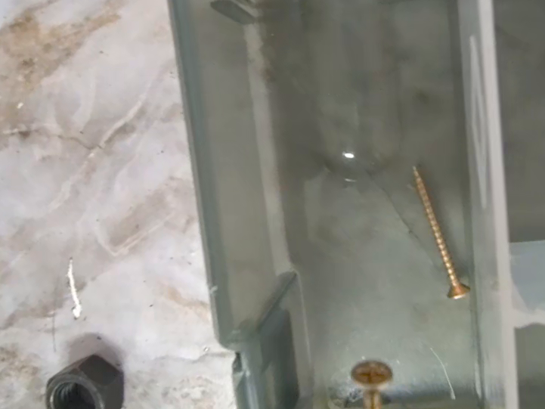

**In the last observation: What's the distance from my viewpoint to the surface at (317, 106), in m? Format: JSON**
{"value_m": 0.156}

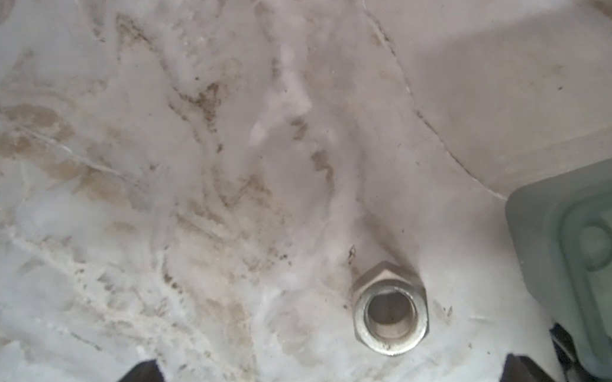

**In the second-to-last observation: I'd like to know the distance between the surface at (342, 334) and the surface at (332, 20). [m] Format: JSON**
{"value_m": 0.092}

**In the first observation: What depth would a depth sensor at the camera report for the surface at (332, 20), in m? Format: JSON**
{"value_m": 0.151}

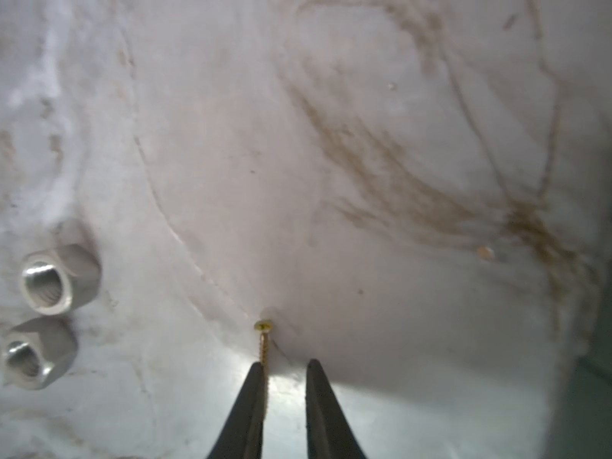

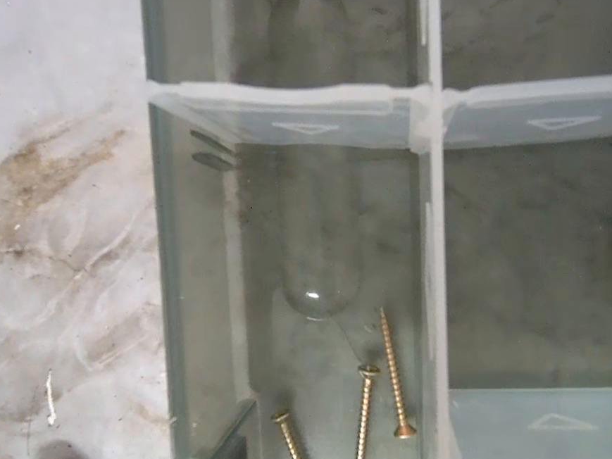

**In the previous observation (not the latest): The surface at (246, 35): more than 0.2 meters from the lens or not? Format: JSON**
{"value": false}

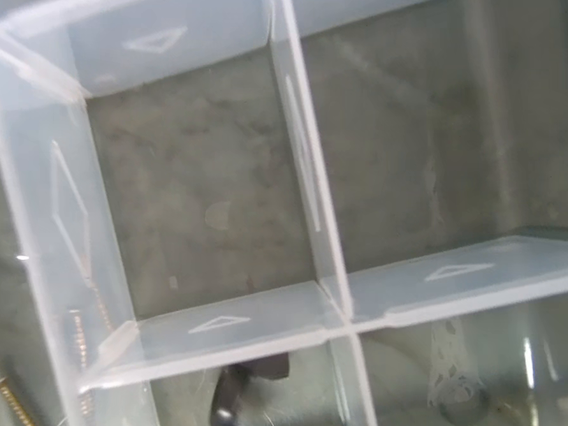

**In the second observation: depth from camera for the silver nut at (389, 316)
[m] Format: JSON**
{"value_m": 0.136}

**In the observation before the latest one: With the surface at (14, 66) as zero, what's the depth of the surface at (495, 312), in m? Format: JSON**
{"value_m": -0.033}

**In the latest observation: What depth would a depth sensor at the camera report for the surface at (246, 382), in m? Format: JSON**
{"value_m": 0.144}

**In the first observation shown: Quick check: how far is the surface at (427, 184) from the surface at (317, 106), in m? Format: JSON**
{"value_m": 0.040}

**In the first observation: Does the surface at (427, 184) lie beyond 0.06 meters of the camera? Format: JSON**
{"value": true}

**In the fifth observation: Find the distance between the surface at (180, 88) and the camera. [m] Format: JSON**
{"value_m": 0.142}

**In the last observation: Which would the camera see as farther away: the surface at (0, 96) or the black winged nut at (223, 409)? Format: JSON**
{"value": "black winged nut at (223, 409)"}

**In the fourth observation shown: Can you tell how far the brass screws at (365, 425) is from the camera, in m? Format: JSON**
{"value_m": 0.152}

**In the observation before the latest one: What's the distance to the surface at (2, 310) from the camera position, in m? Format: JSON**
{"value_m": 0.179}

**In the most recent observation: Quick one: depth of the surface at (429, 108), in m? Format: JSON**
{"value_m": 0.148}

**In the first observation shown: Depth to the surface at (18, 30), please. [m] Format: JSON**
{"value_m": 0.182}

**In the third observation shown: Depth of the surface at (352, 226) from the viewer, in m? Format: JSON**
{"value_m": 0.091}

